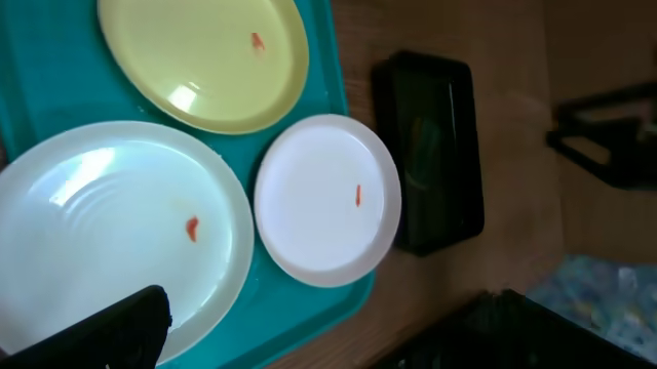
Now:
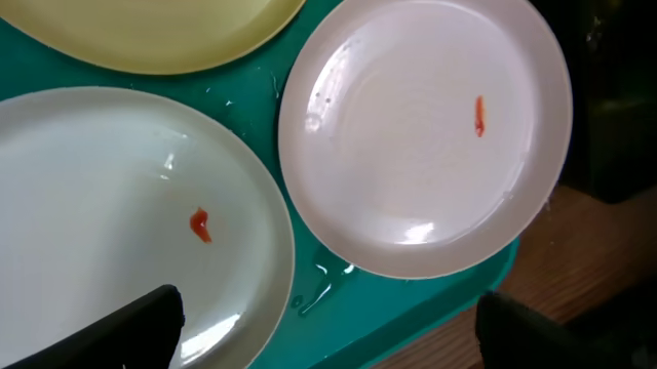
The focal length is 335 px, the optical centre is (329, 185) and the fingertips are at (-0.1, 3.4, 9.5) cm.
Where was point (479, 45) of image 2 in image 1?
[360, 158]
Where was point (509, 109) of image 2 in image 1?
[372, 194]
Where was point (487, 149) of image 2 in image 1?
[359, 215]
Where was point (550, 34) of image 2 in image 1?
[392, 160]
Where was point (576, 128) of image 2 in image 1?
[403, 212]
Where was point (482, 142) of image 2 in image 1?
[356, 211]
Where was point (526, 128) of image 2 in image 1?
[379, 207]
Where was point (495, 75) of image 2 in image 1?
[366, 175]
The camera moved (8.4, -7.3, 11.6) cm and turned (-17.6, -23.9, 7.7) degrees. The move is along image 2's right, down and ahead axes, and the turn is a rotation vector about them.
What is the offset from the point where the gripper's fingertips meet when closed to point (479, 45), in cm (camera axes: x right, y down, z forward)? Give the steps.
Same point in image 1: (360, 158)
Lens distortion: small, but the shift is too small to rely on once the turn is undone
Estimated depth ≈ 20.8 cm
Right of the camera = (x − centre x) × depth ÷ focal length = (479 − 329) × 20.8 ÷ 335 = 9.3 cm
Down from the camera = (y − centre y) × depth ÷ focal length = (45 − 185) × 20.8 ÷ 335 = -8.7 cm
Offset = (right, down, depth) − fingertips = (9.3, -8.7, 20.8) − (-0.1, 3.4, 9.5) = (9.4, -12.1, 11.3) cm
Between the fingers? no
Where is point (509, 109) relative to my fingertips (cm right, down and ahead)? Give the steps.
Same point in image 1: (372, 194)
Lens distortion: small
Corrected for the turn = (372, 194) rotated by (17.6, 23.9, -7.7) degrees = (532, 62)
Disparity in y = 62 − 109 = -47 px
Pixels from centre = 62 − 185 = -123 px
Depth = (focal length × move down − pixels from centre × move ahead) ÷ disparity = (335 × (-7.3) − (-123) × 11.6) ÷ (-47) = (-2445.5 − (-1426.8)) ÷ (-47) = -1018.7 ÷ (-47) = 21.7 cm
Right of the camera ≈ 11.8 cm
Down from the camera ≈ -5.0 cm
Offset = (right, down, depth) − fingertips = (11.8, -5.0, 21.7) − (-0.1, 3.4, 9.5) = (11.9, -8.4, 12.2) cm
Between the fingers? no
